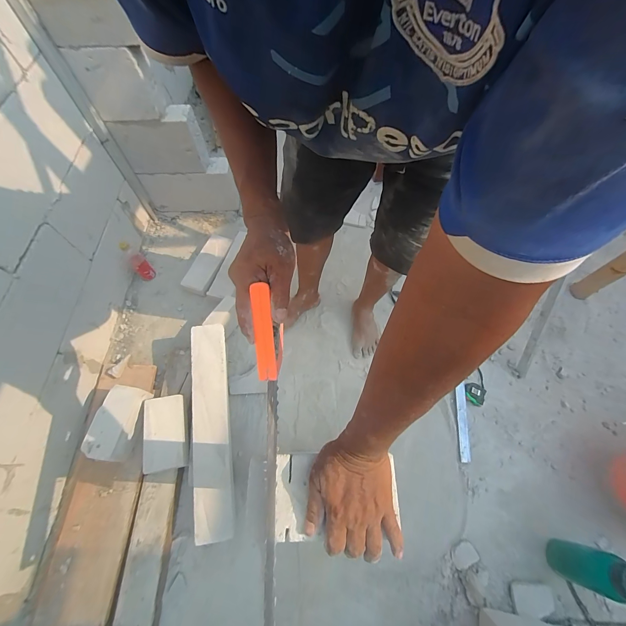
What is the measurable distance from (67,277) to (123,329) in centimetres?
30.2

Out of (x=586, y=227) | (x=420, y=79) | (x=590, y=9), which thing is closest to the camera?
(x=590, y=9)

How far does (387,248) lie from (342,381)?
21.54 inches

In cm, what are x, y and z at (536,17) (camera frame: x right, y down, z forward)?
(9.2, -12.1, 12.3)

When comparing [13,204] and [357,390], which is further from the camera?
[357,390]

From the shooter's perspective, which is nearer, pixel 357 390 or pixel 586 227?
pixel 586 227

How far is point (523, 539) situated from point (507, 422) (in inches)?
13.24

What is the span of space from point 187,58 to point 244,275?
0.769 feet

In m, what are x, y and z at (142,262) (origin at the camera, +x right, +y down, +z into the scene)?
(-0.700, -0.206, 1.237)

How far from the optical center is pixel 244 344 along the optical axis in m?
1.144

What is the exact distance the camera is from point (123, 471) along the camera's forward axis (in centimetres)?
91.9

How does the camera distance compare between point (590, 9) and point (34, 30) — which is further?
point (34, 30)

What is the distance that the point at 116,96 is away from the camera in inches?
38.28

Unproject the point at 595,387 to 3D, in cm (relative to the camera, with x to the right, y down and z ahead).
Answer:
(107.0, 28.4, 114.1)

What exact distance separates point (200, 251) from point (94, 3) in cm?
75.2

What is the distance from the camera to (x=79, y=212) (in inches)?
38.28

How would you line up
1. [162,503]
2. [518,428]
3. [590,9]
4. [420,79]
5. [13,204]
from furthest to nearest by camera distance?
[518,428] > [162,503] > [13,204] > [420,79] > [590,9]

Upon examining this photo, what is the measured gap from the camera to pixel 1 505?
750 mm

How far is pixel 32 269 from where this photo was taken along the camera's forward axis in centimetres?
81.4

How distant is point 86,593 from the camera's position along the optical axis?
0.793 meters

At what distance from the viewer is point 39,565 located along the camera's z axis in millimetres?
863

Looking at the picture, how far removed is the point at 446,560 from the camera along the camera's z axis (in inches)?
34.25

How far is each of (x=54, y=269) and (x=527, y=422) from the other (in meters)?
1.603
